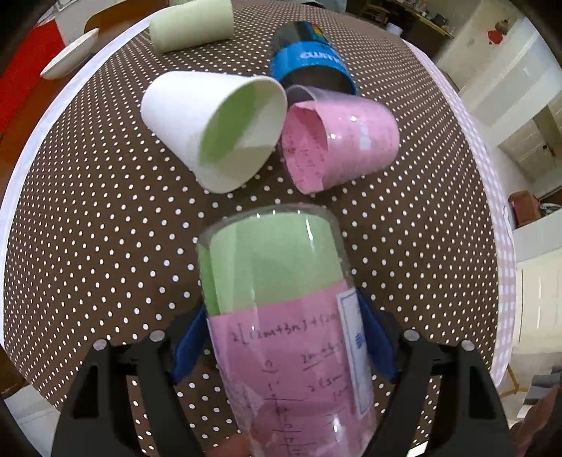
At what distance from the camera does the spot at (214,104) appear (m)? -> 0.08 m
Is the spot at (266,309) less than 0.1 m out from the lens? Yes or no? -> Yes
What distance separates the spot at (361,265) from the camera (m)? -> 0.12 m
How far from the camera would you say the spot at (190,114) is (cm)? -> 8 cm
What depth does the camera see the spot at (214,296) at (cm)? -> 8 cm
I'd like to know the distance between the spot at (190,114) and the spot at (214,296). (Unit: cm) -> 8 cm
